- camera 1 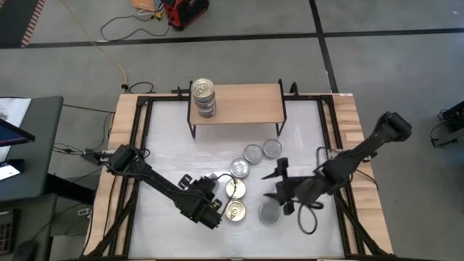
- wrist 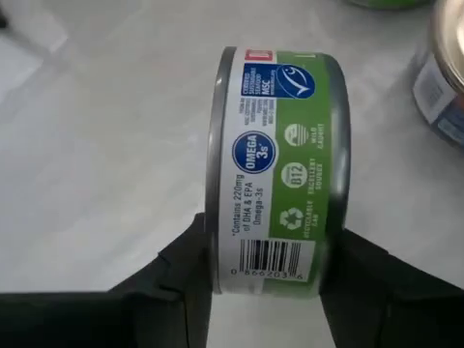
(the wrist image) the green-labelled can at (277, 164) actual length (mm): 66
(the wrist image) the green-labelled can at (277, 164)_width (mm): 33
